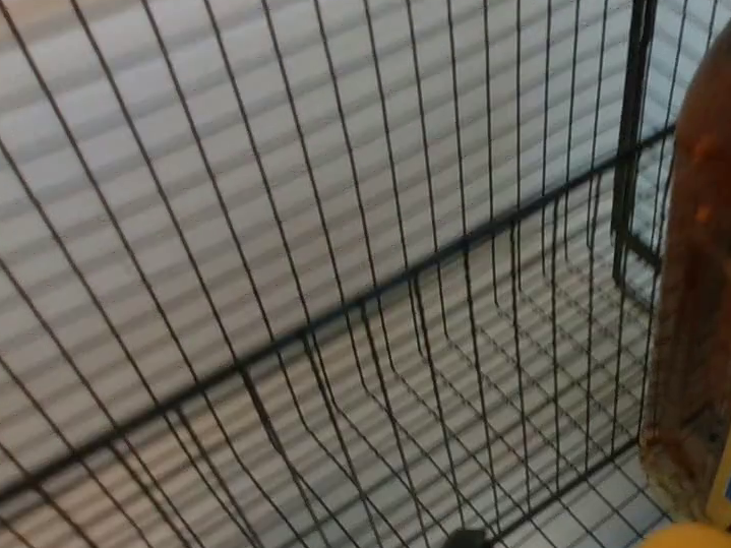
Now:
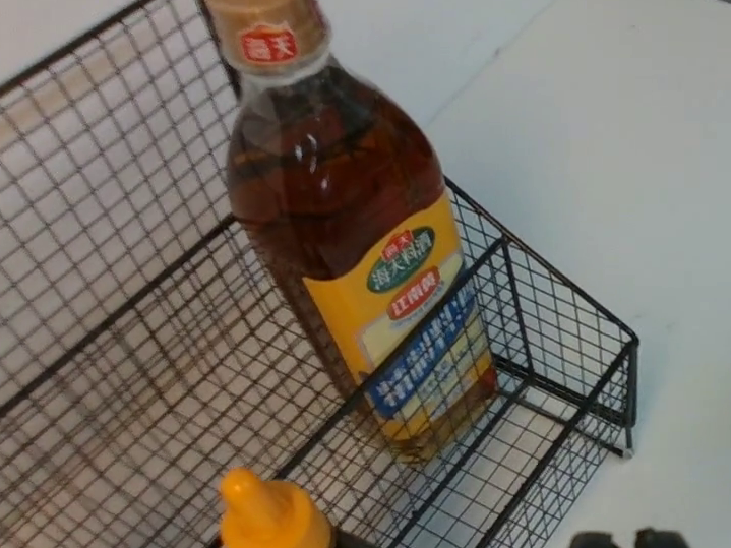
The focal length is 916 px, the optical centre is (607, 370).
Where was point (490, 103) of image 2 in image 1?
out of view
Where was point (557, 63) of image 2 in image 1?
out of view
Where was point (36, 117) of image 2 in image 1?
out of view
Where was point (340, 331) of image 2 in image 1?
out of view
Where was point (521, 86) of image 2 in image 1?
out of view
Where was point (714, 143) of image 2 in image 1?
out of view
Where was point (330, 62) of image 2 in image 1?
out of view
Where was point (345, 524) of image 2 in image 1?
out of view
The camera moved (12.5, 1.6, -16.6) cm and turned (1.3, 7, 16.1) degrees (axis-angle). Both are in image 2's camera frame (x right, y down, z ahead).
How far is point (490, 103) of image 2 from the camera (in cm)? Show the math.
In image 1: out of view, so can't triangulate
Depth ≈ 75.6 cm
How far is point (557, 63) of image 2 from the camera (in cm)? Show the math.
In image 1: out of view, so can't triangulate
Depth ≈ 78.8 cm
